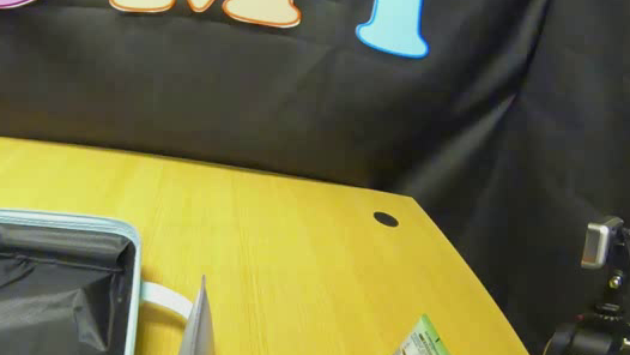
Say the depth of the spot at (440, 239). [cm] 74.9 centimetres
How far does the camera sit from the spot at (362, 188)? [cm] 86.8 centimetres
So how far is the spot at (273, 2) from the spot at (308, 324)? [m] 0.601 metres
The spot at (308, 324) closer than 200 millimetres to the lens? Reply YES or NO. NO
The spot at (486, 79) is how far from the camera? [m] 0.821 metres
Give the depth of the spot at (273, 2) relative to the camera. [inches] 25.3 inches
